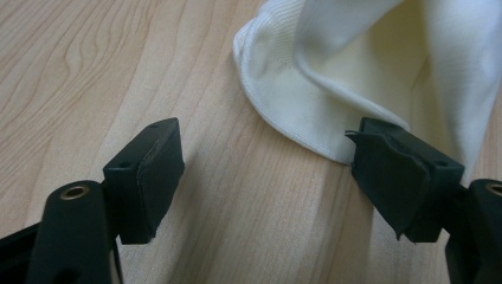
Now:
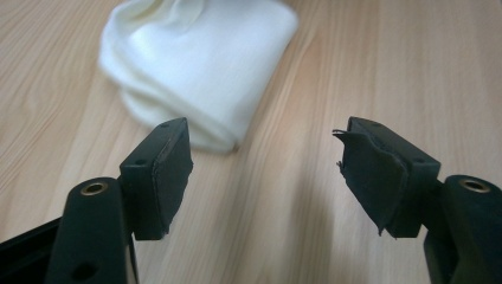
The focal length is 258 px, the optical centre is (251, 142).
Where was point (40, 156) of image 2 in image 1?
[80, 121]
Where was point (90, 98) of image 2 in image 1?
[143, 60]
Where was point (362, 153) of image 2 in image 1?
on the gripper
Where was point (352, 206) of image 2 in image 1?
hidden
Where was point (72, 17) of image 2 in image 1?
out of view
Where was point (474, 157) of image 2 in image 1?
out of view
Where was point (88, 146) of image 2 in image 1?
[137, 115]
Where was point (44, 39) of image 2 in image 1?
out of view
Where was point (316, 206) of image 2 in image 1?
hidden
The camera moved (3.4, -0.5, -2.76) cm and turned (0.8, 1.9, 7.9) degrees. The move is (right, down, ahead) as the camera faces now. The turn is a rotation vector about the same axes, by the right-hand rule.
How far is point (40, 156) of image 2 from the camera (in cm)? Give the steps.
Same point in image 1: (80, 121)
Lens distortion: small
With the camera's turn undone = (80, 121) rotated by (-0.8, -1.9, -7.9) degrees = (66, 149)
Disparity in x = 66 - 40 = 26 px
Pixels from centre = 66 - 251 = -185 px
Depth = (focal length * move right - pixels from centre * move ahead) / disparity = (258 * 3.4 - (-185) * (-2.76)) / 26 = (877.2 - 510.6) / 26 = 366.6 / 26 = 14.1 cm
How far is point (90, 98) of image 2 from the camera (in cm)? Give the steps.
Same point in image 1: (143, 60)
Lens distortion: small
With the camera's turn undone = (143, 60) rotated by (-0.8, -1.9, -7.9) degrees = (123, 79)
Disparity in x = 123 - 90 = 33 px
Pixels from centre = 123 - 251 = -128 px
Depth = (focal length * move right - pixels from centre * move ahead) / disparity = (258 * 3.4 - (-128) * (-2.76)) / 33 = (877.2 - 353.28) / 33 = 523.92 / 33 = 15.9 cm
